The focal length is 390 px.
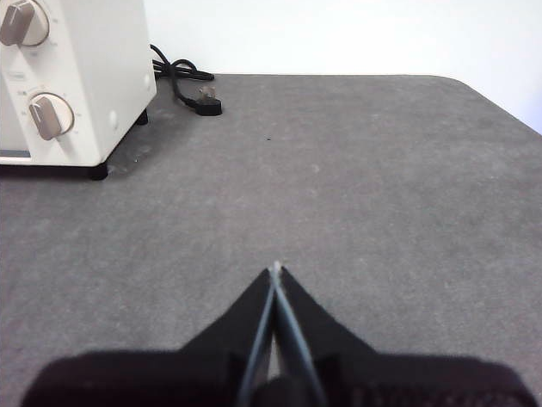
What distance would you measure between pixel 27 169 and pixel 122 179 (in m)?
0.102

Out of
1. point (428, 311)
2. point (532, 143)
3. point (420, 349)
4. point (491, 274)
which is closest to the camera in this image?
point (420, 349)

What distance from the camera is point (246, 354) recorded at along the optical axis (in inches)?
3.04

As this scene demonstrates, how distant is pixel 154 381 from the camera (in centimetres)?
5.3

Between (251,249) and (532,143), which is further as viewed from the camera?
(532,143)

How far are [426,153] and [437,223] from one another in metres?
0.149

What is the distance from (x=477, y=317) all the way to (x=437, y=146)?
282 millimetres

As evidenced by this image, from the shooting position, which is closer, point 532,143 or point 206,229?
point 206,229

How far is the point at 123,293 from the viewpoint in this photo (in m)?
0.276

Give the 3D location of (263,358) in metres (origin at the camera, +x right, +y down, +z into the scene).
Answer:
(-0.002, 0.040, 0.102)

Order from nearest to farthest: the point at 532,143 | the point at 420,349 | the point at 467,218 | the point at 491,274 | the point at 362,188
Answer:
the point at 420,349 → the point at 491,274 → the point at 467,218 → the point at 362,188 → the point at 532,143

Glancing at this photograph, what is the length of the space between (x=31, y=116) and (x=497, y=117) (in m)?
0.608

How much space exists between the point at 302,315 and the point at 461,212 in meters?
0.331

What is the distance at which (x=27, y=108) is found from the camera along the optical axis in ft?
1.089

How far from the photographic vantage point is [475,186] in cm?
41.5

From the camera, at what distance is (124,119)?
42.0cm

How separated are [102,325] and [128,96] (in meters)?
0.268

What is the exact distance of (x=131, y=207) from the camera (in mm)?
361

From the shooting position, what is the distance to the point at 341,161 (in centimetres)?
45.4

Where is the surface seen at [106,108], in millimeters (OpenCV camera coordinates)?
(-157, -91, 375)

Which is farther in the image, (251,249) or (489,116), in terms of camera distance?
(489,116)

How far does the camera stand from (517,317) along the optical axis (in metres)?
0.269

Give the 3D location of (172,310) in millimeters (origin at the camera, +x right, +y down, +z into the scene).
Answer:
(-67, 72, 265)
